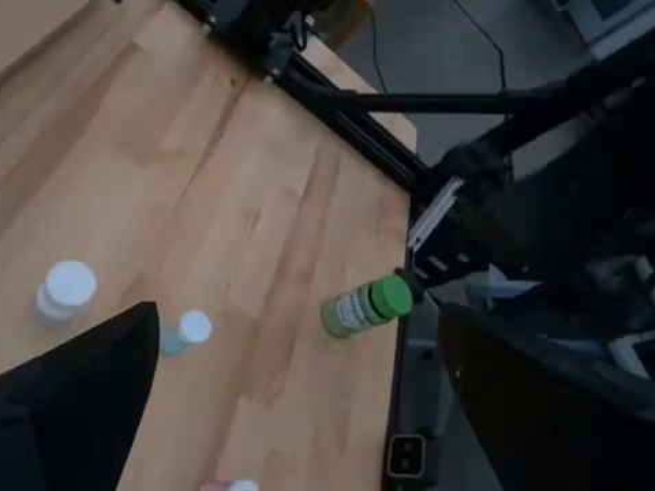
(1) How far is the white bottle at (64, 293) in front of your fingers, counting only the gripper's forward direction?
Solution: Along the gripper's pointing direction, the white bottle at (64, 293) lies ahead of the fingertips by 18 centimetres.
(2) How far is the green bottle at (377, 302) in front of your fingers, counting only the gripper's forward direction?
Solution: Along the gripper's pointing direction, the green bottle at (377, 302) lies ahead of the fingertips by 32 centimetres.
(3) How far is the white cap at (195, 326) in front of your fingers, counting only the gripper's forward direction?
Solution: Along the gripper's pointing direction, the white cap at (195, 326) lies ahead of the fingertips by 21 centimetres.
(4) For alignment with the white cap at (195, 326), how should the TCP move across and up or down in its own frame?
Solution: In the gripper's frame, pointing the fingers straight at the white cap at (195, 326) calls for a shift of 7 centimetres to the left and 12 centimetres down.
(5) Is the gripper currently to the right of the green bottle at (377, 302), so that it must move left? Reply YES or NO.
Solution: NO.
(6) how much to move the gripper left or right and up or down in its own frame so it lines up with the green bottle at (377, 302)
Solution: To line the gripper up with the green bottle at (377, 302) in its own frame, it should move 10 centimetres to the right and 15 centimetres down.
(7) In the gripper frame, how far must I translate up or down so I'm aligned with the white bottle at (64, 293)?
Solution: The up/down offset of the white bottle at (64, 293) from the tool axis, in the gripper's frame, is 8 centimetres down.
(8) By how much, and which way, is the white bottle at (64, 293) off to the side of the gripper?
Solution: Compared with the fingertips, the white bottle at (64, 293) sits off to the side by 15 centimetres to the left.
